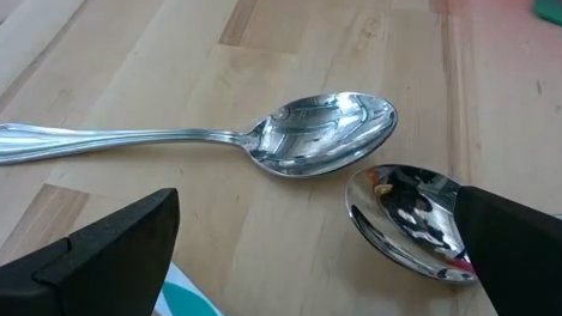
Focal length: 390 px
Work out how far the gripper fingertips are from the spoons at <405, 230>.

3.8 cm

